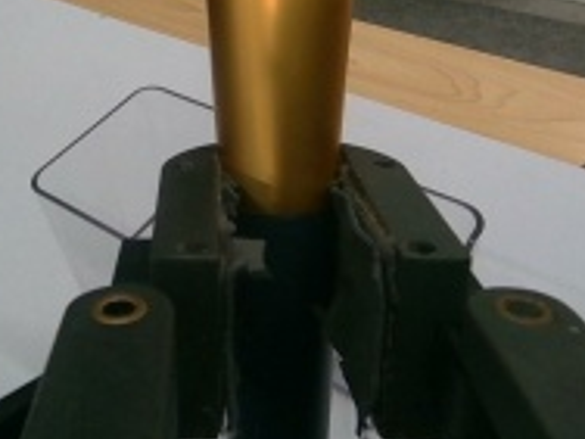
<question>Range to the point at (418, 421)?</question>
<answer>8.0cm</answer>
<question>Find the distance between the brush located at (281, 51) and the camera.</question>
<answer>8.3cm</answer>
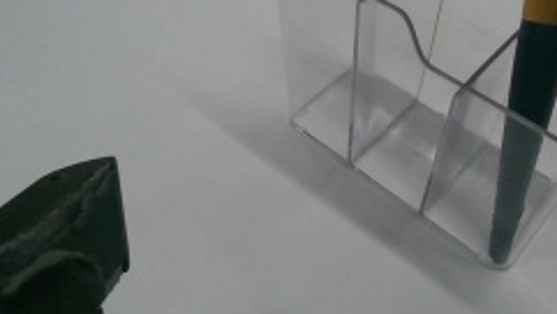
<question>Range to the makeup brush located at (537, 72)?</question>
<answer>16.4cm</answer>
<question>Find the distance between the point at (211, 49) and the camera.</question>
<answer>29.7cm</answer>
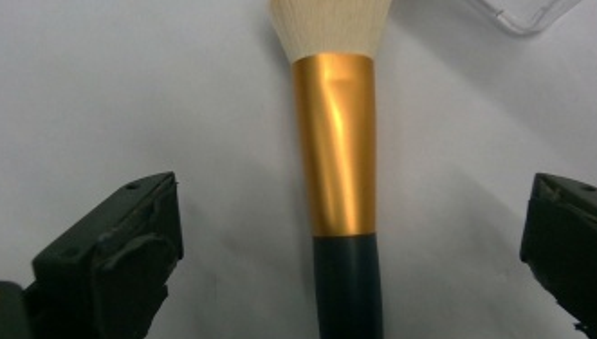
<question>Range to the point at (262, 33)?</question>
<answer>11.9cm</answer>
<question>Find the distance between the point at (406, 320) and the camera.</question>
<answer>10.9cm</answer>
